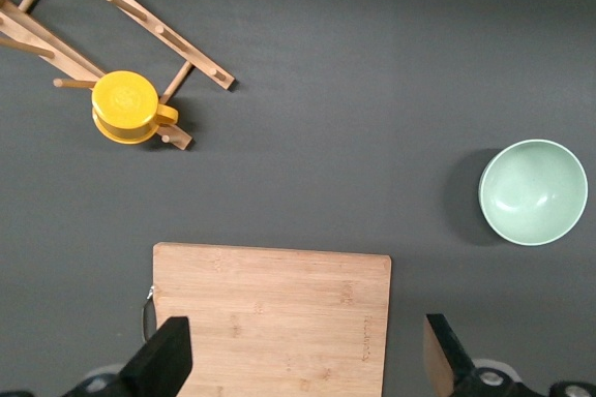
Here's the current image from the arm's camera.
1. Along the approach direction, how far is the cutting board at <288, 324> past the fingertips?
38.9 centimeters
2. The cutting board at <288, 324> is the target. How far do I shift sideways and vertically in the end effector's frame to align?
5.6 centimeters to the left; 16.3 centimeters down
